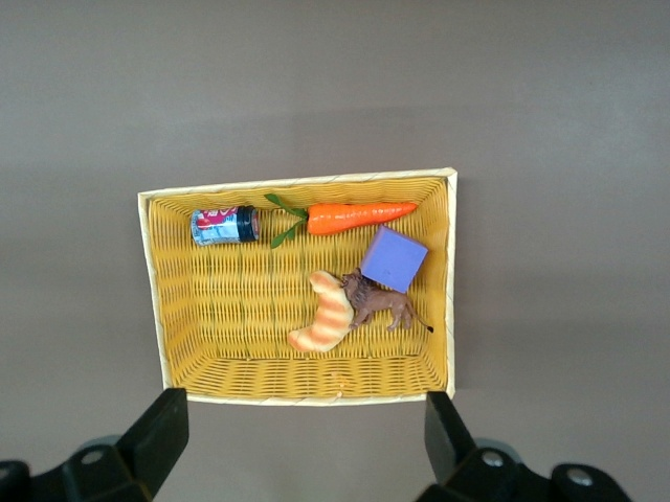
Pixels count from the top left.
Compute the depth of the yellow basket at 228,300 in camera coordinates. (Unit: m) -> Its depth is about 0.581 m.
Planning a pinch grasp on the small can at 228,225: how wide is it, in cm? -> It measures about 4.3 cm.
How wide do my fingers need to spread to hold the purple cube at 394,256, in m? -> About 0.065 m, judging by the image.
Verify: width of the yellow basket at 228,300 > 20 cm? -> Yep.
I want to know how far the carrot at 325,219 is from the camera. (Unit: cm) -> Its depth is about 51.7 cm.
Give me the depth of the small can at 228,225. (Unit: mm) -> Around 512 mm.
